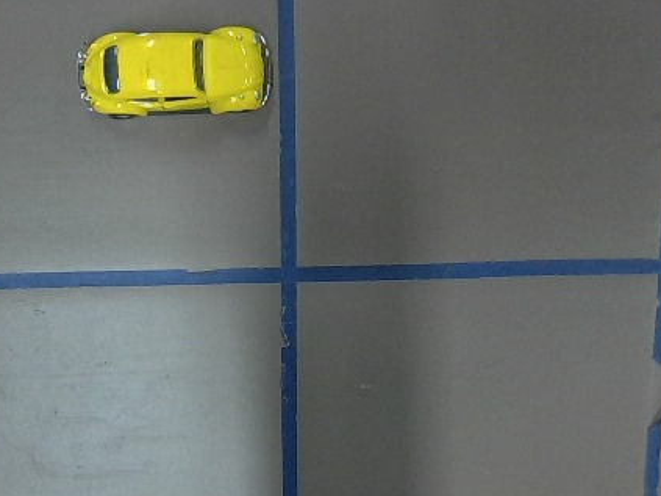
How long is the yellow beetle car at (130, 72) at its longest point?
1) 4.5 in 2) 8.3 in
1) 4.5 in
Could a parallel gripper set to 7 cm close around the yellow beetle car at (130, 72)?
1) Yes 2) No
1) Yes
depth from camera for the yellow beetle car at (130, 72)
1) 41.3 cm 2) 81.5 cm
1) 41.3 cm
